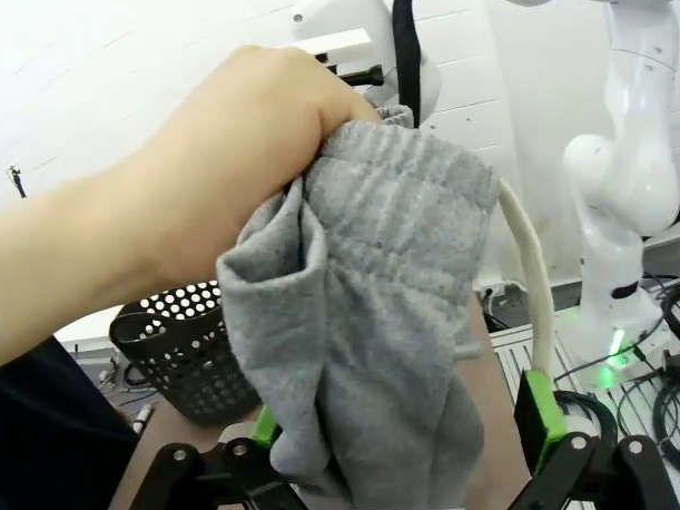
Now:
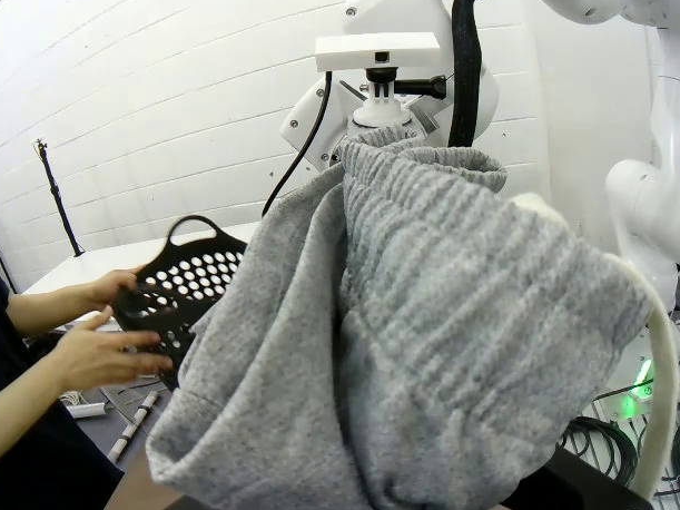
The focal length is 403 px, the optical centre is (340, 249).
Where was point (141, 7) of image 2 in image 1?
[102, 25]
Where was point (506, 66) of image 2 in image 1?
[465, 52]
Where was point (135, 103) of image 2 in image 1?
[102, 120]
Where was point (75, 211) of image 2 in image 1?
hidden
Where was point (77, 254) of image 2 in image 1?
hidden
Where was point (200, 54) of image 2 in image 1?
[163, 66]
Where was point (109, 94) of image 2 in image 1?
[77, 114]
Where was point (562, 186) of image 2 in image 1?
[531, 165]
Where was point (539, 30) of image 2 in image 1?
[495, 14]
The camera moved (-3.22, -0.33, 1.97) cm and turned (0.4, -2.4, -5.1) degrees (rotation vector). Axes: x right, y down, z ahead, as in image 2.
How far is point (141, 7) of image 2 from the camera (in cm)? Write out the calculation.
Same point in image 1: (102, 25)
Lens distortion: too large to triangulate
Depth by eye ~ 151.0 cm
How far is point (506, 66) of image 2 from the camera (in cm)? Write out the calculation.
Same point in image 1: (465, 52)
Lens distortion: too large to triangulate
Depth by eye ~ 145.5 cm
